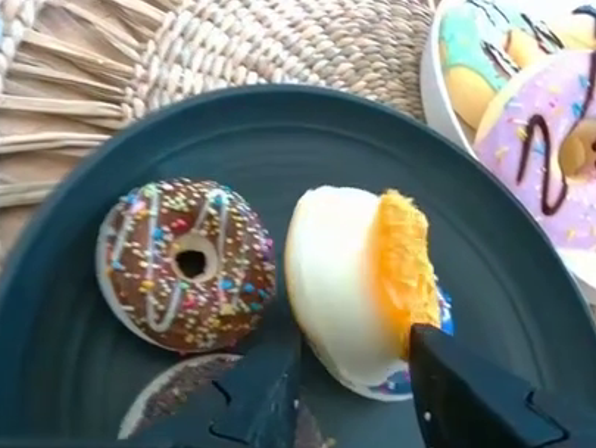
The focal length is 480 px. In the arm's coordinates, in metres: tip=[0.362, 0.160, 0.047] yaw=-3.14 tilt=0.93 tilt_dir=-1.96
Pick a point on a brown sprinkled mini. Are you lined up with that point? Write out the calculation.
Brown sprinkled mini: at (186, 264)
Spot straight below the gripper: (341, 345)
Error right in the picture ≈ -0.032 m
Error up in the picture ≈ 0.025 m
Picture right, in the arm's axes = (cos(yaw), sin(yaw)) = (cos(-3.14), sin(-3.14)) = (-1.000, -0.002)
Picture up, in the arm's axes = (-sin(yaw), cos(yaw)) = (0.002, -1.000)
Move = error right · picture right + error up · picture up = -0.032 · (-1.000, -0.002) + 0.025 · (0.002, -1.000) = (0.032, -0.025) m
Target = tip + move = (0.362, 0.160) + (0.032, -0.025) = (0.394, 0.135) m
Distance to move = √(0.032² + (-0.025)²) = 0.041 m
Lined up (within 0.02 m)? 0.041 ≥ 0.02, so no
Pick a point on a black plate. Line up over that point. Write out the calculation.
Black plate: at (278, 139)
Spot straight below the gripper: (341, 345)
Error right in the picture ≈ -0.008 m
Error up in the picture ≈ 0.076 m
Picture right, in the arm's axes = (cos(yaw), sin(yaw)) = (cos(-3.14), sin(-3.14)) = (-1.000, -0.002)
Picture up, in the arm's axes = (-sin(yaw), cos(yaw)) = (0.002, -1.000)
Move = error right · picture right + error up · picture up = -0.008 · (-1.000, -0.002) + 0.076 · (0.002, -1.000) = (0.008, -0.076) m
Target = tip + move = (0.362, 0.160) + (0.008, -0.076) = (0.370, 0.084) m
Distance to move = √(0.008² + (-0.076)²) = 0.076 m
Already lined up (within 0.02 m)? 0.076 ≥ 0.02, so no
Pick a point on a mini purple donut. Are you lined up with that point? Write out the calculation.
Mini purple donut: at (589, 87)
Spot straight below the gripper: (341, 345)
Error right in the picture ≈ 0.105 m
Error up in the picture ≈ 0.114 m
Picture right, in the arm's axes = (cos(yaw), sin(yaw)) = (cos(-3.14), sin(-3.14)) = (-1.000, -0.002)
Picture up, in the arm's axes = (-sin(yaw), cos(yaw)) = (0.002, -1.000)
Move = error right · picture right + error up · picture up = 0.105 · (-1.000, -0.002) + 0.114 · (0.002, -1.000) = (-0.105, -0.114) m
Target = tip + move = (0.362, 0.160) + (-0.105, -0.114) = (0.257, 0.046) m
Distance to move = √((-0.105)² + (-0.114)²) = 0.155 m
Lined up (within 0.02 m)? 0.155 ≥ 0.02, so no
